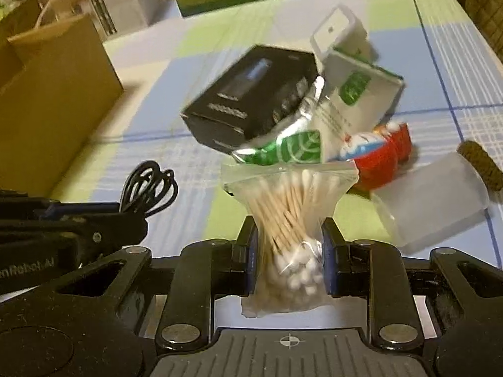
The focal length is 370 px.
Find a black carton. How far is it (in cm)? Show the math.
Position in the image: (269, 82)
Edges: (200, 143), (304, 51)
Span in pixels = √((304 - 200)² + (143 - 51)²) = 139 px
Physical span ≈ 14.3 cm
Distance from the camera = focal length × physical span / span in pixels = 370 × 14.3 / 139 = 38.1 cm
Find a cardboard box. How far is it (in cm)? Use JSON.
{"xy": [12, 126], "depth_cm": 31.1}
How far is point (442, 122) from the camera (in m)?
0.33
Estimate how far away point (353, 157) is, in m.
0.27
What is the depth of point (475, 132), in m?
0.31
